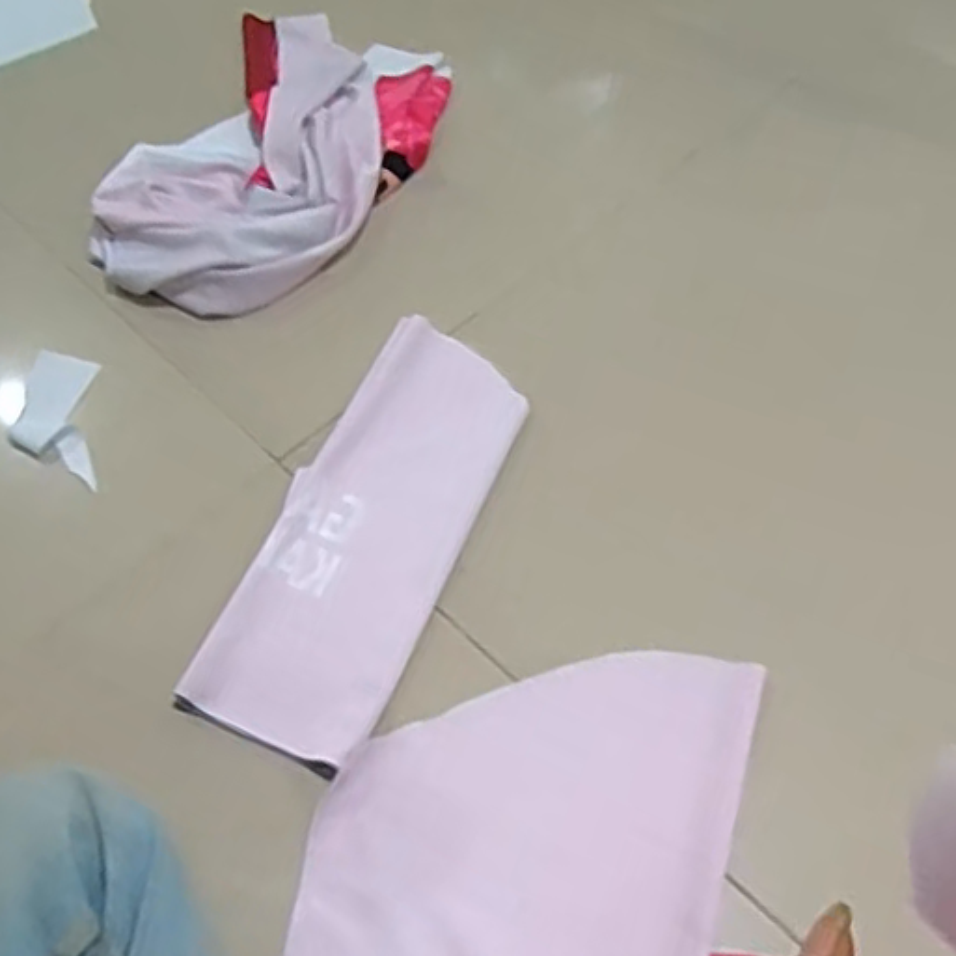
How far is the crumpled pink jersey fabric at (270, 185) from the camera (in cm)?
86.1
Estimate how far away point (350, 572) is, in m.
0.627
